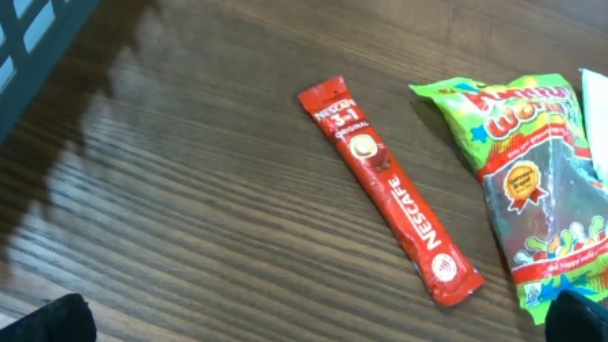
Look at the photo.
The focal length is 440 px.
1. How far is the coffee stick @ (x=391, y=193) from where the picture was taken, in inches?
about 10.2in
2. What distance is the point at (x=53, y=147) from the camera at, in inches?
about 9.5in
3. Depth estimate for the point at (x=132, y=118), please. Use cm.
about 25.9cm
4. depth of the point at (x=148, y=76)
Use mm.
about 274mm
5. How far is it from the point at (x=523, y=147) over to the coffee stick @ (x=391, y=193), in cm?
about 9.0cm
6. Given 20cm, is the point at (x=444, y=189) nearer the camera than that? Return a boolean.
false
